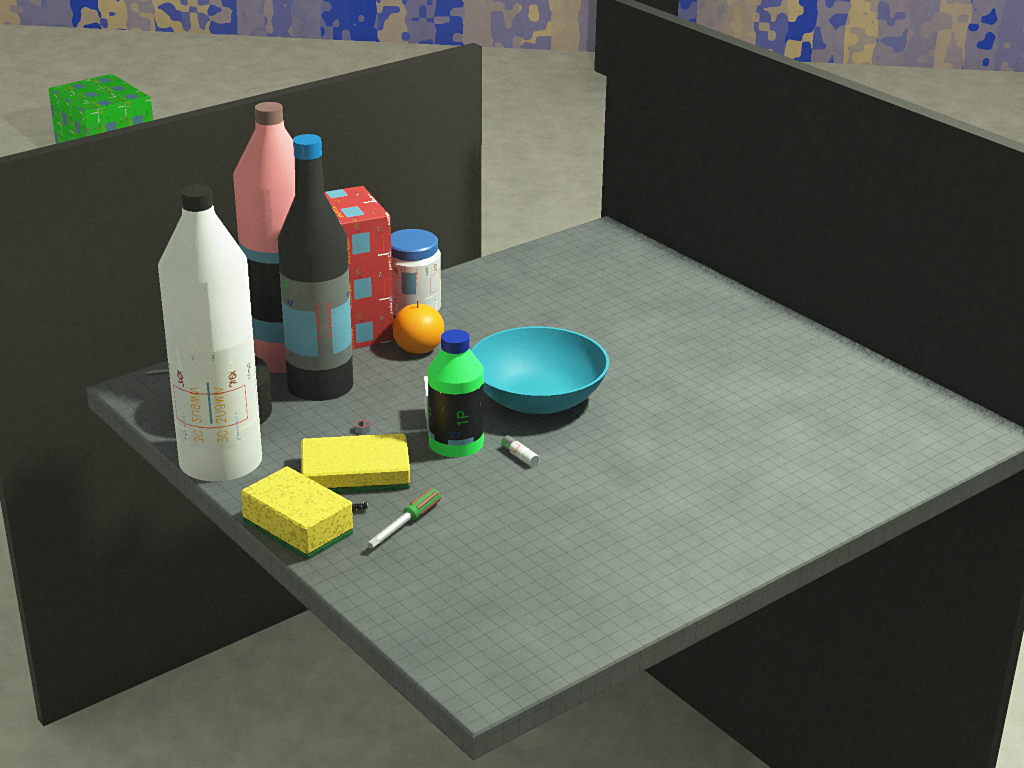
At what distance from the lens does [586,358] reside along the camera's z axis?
76.08 inches

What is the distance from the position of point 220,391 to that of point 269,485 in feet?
0.363

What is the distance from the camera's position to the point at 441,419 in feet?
5.850

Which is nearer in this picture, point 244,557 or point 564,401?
point 564,401

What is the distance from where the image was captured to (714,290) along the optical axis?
2151 millimetres

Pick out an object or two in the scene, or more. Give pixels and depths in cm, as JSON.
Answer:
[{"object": "bottle", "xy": [209, 344], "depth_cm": 167.6}, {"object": "screwdriver", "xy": [409, 515], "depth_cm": 168.7}]

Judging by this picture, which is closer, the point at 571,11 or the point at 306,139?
the point at 306,139

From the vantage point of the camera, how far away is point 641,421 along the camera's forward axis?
1870 mm

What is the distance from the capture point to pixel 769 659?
2.361 meters

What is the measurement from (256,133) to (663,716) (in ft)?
3.793

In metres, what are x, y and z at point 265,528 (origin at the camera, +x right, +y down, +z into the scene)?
(-0.245, 0.144, 1.667)

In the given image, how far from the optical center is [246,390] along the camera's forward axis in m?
1.726

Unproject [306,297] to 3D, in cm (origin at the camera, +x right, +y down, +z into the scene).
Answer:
(-22.5, -9.5, 183.6)

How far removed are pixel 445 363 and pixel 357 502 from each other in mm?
172

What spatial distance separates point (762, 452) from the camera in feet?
5.960

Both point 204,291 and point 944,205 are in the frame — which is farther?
point 944,205

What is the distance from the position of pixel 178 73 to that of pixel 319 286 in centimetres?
331.5

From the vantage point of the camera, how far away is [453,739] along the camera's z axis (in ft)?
4.774
